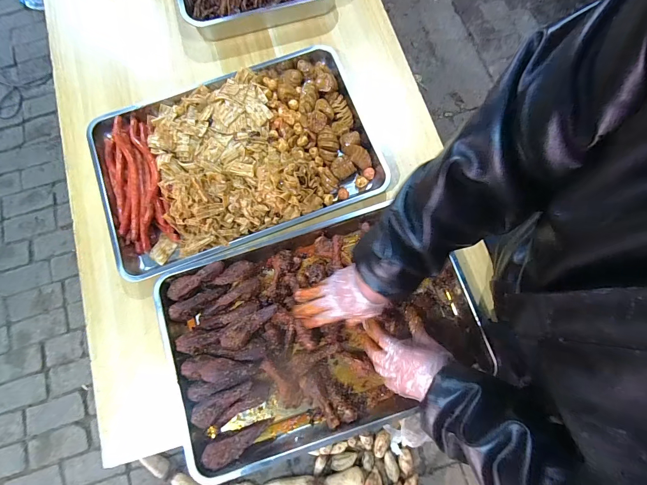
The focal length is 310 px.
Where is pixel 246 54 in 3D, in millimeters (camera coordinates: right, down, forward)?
(-198, -480, 795)

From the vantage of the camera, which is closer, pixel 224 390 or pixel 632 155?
pixel 632 155

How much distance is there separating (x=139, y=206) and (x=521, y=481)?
2.470ft

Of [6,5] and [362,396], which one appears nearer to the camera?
[362,396]

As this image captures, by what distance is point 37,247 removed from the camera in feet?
4.798

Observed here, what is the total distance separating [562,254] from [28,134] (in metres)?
2.283

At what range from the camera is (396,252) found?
0.435m

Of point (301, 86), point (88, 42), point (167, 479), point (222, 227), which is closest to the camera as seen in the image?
point (222, 227)

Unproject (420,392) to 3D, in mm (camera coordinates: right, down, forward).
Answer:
(155, 239, 497)

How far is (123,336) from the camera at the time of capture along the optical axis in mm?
634

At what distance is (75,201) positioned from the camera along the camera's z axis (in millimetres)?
705

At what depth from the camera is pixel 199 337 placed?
593 mm

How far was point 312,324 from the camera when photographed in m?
0.570

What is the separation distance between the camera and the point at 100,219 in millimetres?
671

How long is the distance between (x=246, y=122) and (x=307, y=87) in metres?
0.161

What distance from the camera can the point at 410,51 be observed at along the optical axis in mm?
1649

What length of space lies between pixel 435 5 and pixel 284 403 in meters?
2.051

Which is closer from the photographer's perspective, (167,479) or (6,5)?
(167,479)

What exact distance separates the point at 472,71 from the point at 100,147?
1691mm

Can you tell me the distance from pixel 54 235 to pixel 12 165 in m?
0.456

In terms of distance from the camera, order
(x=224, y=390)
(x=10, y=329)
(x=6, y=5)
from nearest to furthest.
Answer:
(x=224, y=390) < (x=10, y=329) < (x=6, y=5)

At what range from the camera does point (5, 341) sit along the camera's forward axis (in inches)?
53.80

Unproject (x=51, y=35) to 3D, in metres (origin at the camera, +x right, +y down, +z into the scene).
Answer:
(-0.721, -0.547, 0.824)
